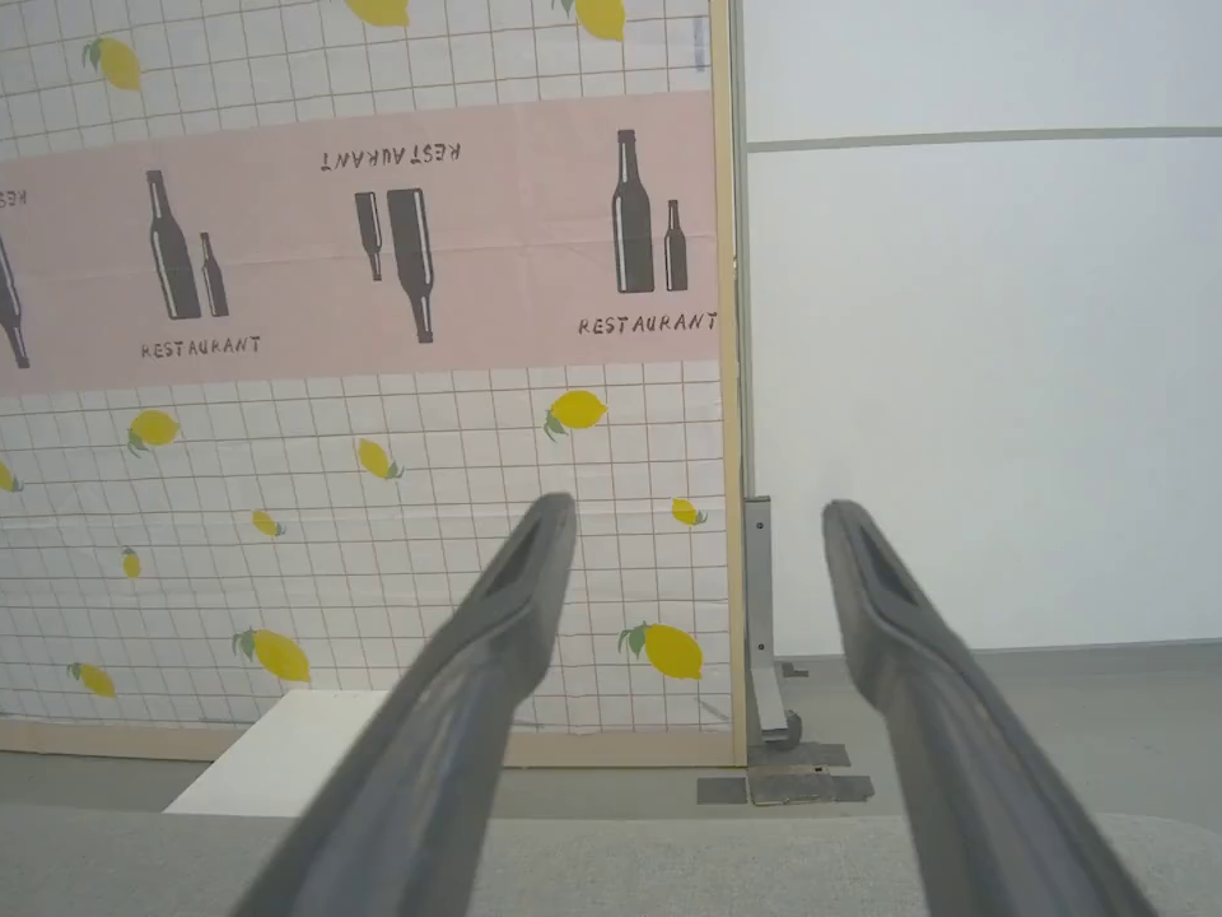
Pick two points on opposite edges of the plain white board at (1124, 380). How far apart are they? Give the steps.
Physical size ≈ 79.1 cm
Edge pixels: (1116, 140), (1133, 641)
Size in the image = √((1133 − 1116)² + (641 − 140)²) = 501 px
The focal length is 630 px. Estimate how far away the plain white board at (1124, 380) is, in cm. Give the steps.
Distance from the camera = focal length × physical size ÷ size in the image = 630 × 79.1 ÷ 501 = 99.5 cm
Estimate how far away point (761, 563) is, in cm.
101.9
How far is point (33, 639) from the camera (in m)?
0.96
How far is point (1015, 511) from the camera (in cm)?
100.1
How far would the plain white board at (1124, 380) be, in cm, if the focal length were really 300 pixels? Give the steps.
Distance from the camera = focal length × physical size ÷ size in the image = 300 × 79.1 ÷ 501 = 47.4 cm
